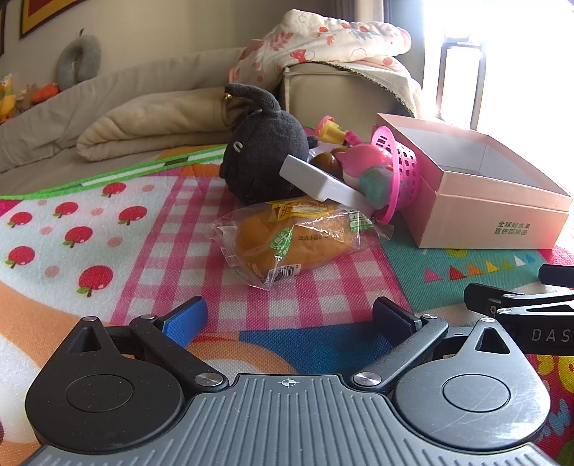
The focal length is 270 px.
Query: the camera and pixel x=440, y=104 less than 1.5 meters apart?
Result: no
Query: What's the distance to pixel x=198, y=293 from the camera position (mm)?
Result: Somewhere near 162 millimeters.
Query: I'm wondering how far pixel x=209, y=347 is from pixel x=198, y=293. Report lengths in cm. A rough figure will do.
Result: Somewhere around 4 centimeters.
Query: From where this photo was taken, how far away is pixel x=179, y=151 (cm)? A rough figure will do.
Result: Roughly 41 centimeters from the viewpoint.
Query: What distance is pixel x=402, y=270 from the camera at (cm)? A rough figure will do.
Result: Somewhere near 18 centimeters.
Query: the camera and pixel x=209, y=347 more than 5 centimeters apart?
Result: yes
